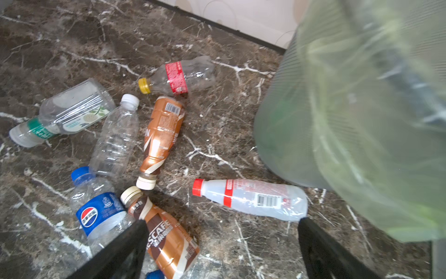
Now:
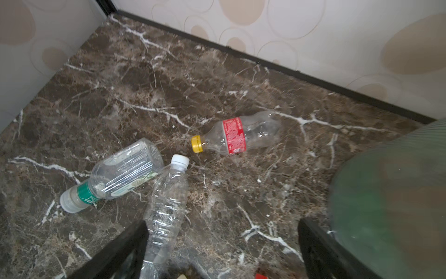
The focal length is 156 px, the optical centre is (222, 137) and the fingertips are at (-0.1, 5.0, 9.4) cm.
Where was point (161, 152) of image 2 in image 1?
[112, 97]
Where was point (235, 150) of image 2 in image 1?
[178, 89]
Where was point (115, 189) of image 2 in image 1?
[67, 121]
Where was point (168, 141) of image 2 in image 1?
[120, 87]
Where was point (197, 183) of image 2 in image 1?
[148, 120]
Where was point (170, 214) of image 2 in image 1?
[124, 146]
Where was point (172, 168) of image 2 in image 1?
[123, 106]
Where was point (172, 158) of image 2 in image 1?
[122, 97]
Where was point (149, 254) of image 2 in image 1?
[104, 173]
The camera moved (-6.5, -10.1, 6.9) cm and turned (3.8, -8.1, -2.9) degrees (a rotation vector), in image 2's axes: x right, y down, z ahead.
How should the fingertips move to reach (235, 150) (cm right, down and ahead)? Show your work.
Same point in image 1: (178, 89)
Lens distortion: small
Corrected for the turn = (178, 89) rotated by (-3.8, 8.1, 2.9) degrees = (204, 100)
Disparity in y = 100 − 150 = -50 px
Pixels from centre = 100 − 137 = -37 px
Depth = (focal length × move down − pixels from centre × move ahead) ÷ disparity = (156 × (-10.1) − (-37) × 6.9) ÷ (-50) = (-1575.6 − (-255.3)) ÷ (-50) = -1320.3 ÷ (-50) = 26.4 cm
Right of the camera ≈ 2.2 cm
Down from the camera ≈ 2.0 cm
From the fingertips = (right, down, depth) − fingertips = (2.2, 2.0, 26.4) − (-0.1, 5.0, 9.4) = (2.3, -3.0, 17.0) cm
Between the fingers? no
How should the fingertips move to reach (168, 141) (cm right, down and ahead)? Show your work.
Same point in image 1: (120, 87)
Lens distortion: small, but non-square pixels can throw off triangulation
Depth by eye ≈ 32.9 cm
Right of the camera = (x − centre x) × depth ÷ focal length = (168 − 222) × 32.9 ÷ 156 = -11.4 cm
Down from the camera = (y − centre y) × depth ÷ focal length = (141 − 137) × 32.9 ÷ 156 = 0.8 cm
From the fingertips = (right, down, depth) − fingertips = (-11.4, 0.8, 32.9) − (-0.1, 5.0, 9.4) = (-11.3, -4.2, 23.5) cm
Between the fingers? no
